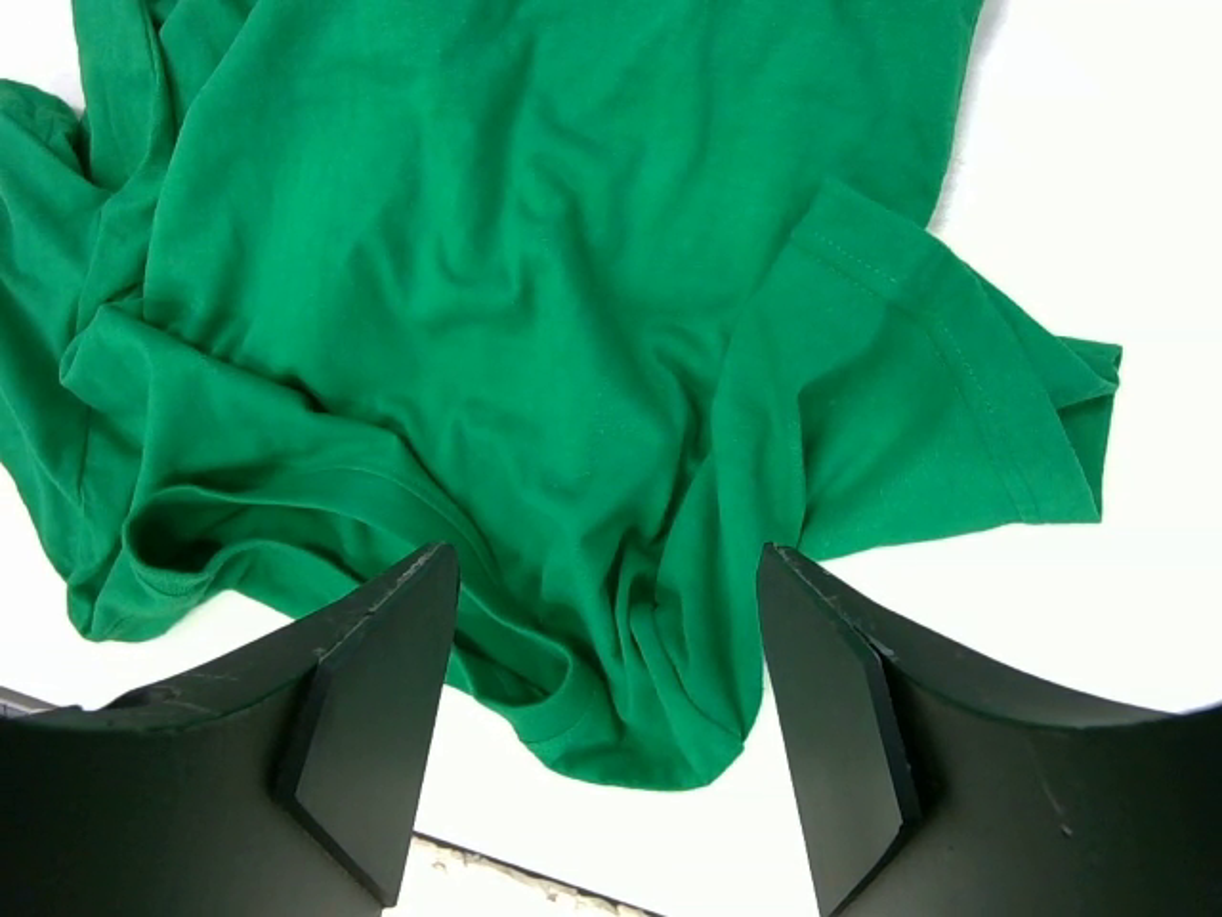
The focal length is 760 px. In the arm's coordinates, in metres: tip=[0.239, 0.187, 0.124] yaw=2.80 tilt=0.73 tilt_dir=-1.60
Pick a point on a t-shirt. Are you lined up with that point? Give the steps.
T-shirt: pixel (569, 291)
Spot straight below the gripper: (698, 462)
Gap right in the image ≈ -0.043 m
Gap up in the image ≈ 0.057 m
Image right, in the arm's axes = (cos(yaw), sin(yaw)) = (cos(2.80), sin(2.80)) = (-0.942, 0.335)
Image up, in the arm's axes = (-sin(yaw), cos(yaw)) = (-0.335, -0.942)
Move = gap right · image right + gap up · image up = -0.043 · (-0.942, 0.335) + 0.057 · (-0.335, -0.942) = (0.021, -0.068) m
New position = tip + move = (0.239, 0.187) + (0.021, -0.068) = (0.260, 0.119) m
Distance to move = √(0.021² + (-0.068)²) = 0.071 m
Lined up (within 0.02 m)? 0.071 ≥ 0.02, so no
